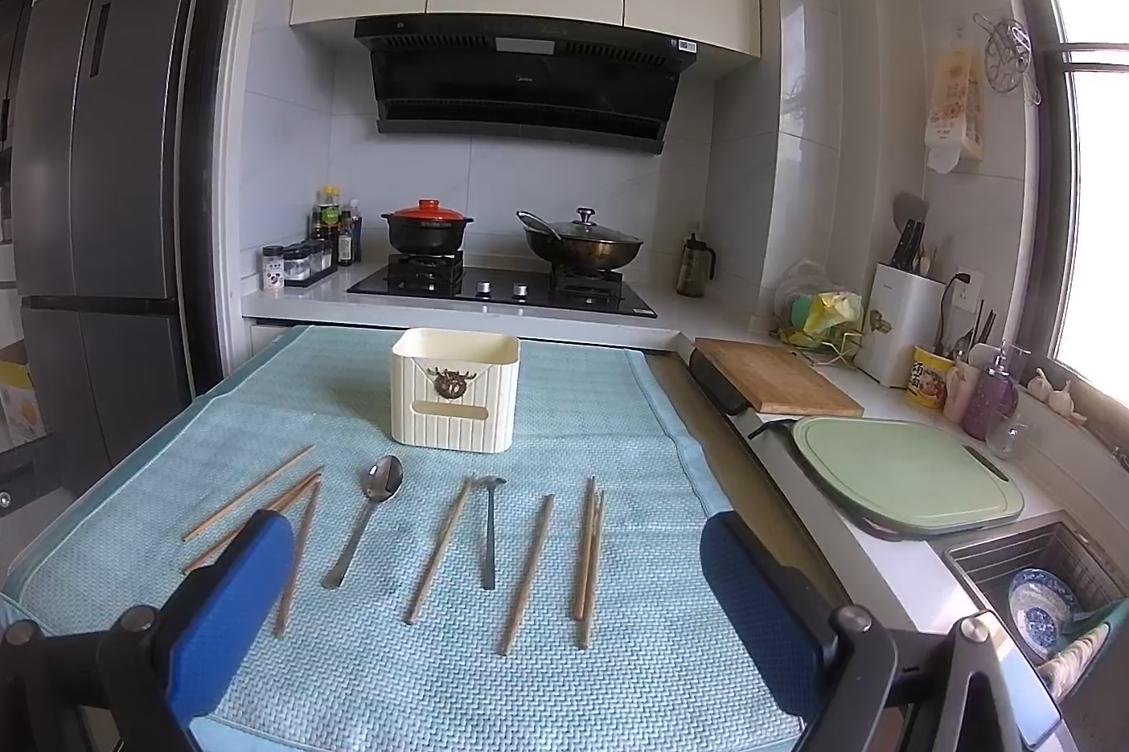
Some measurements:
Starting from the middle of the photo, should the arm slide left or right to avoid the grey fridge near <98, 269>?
Right.
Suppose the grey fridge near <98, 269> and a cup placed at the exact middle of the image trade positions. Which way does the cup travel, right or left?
Left.
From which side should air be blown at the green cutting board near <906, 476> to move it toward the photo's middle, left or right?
Right.
